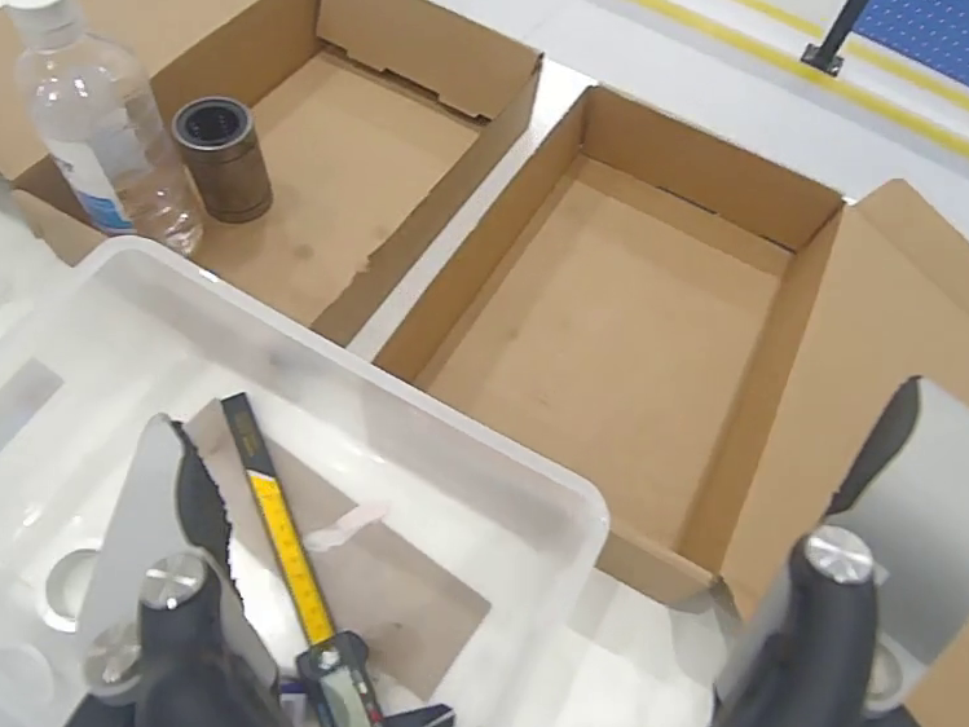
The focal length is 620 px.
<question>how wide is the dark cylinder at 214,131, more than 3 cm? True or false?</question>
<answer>true</answer>
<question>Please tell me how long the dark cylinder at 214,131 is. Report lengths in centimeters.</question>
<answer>8.4 cm</answer>
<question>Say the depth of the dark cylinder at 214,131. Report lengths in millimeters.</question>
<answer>424 mm</answer>
